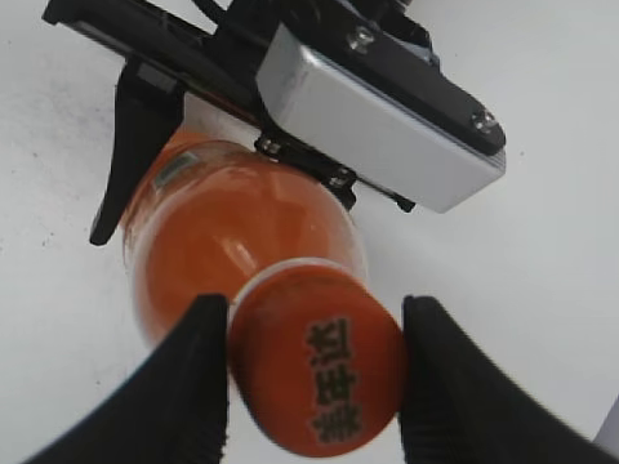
From the viewpoint of this photo, the orange cap at <319, 371> is 10.3 cm away.
The distance between the lens and point <208, 400> is 9.8 cm.
Seen from the camera, point <384, 177> lies at a depth of 16.9 cm.
Measured from the camera, point <485, 143> is 16.8 cm away.
In camera coordinates, point <406, 32> has a depth of 20.7 cm.
Comparing point <519, 191> with point <232, 85>, the object at greater depth is point <519, 191>.
The 3D distance between the orange cap at <319, 371> and point <232, 85> comes to 13.4 cm.
Measured from the camera, point <54, 157> is 31.1 cm away.
